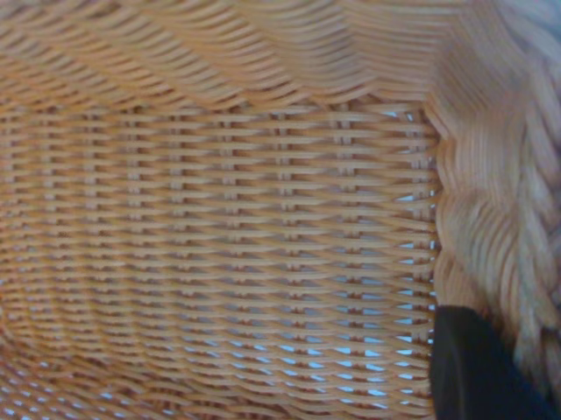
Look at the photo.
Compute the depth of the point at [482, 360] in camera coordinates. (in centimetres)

It's 10 cm away.

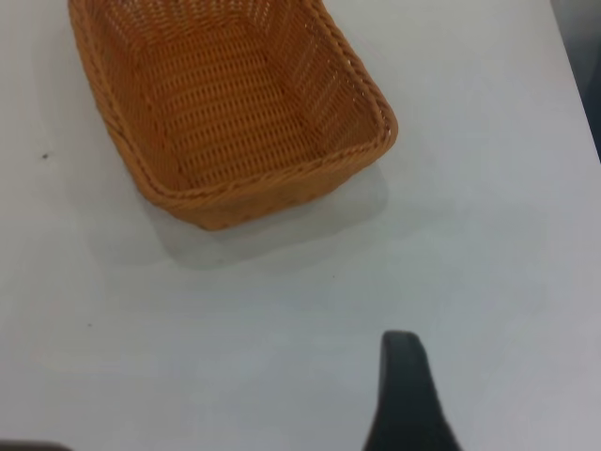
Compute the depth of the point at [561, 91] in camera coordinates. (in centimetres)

It's 58 cm away.

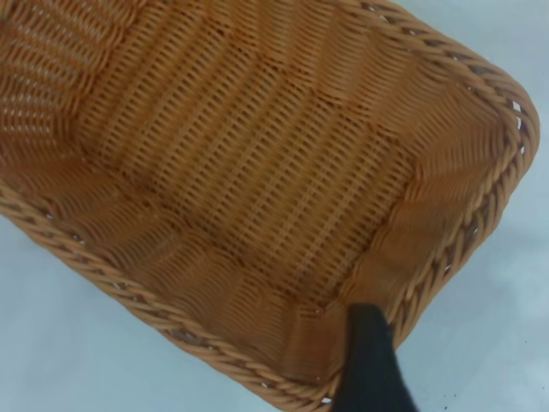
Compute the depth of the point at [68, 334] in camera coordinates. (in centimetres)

It's 37 cm away.

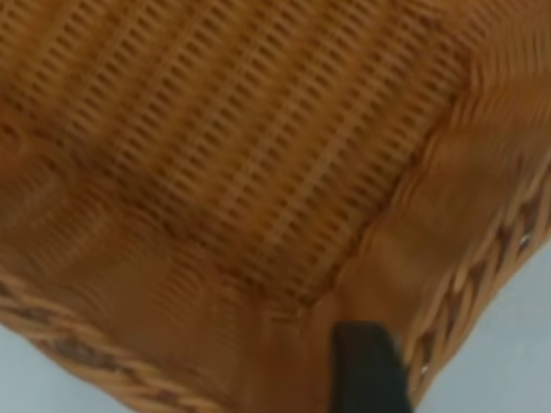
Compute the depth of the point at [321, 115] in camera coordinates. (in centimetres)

It's 34 cm away.

